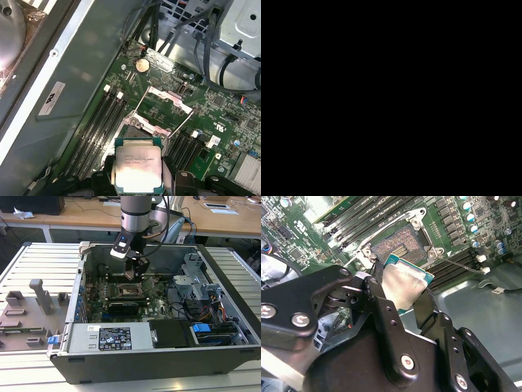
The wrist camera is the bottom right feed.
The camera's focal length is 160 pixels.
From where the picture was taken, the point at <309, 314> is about 6 centimeters away.
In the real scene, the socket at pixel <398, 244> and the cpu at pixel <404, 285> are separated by 9 centimeters, point to point.
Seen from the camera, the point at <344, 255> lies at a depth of 22 centimeters.
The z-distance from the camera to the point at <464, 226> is 20 centimeters.
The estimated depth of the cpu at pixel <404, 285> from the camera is 14 centimeters.
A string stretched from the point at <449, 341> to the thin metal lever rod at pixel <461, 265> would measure 16 centimeters.
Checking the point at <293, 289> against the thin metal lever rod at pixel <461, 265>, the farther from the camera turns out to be the thin metal lever rod at pixel <461, 265>.
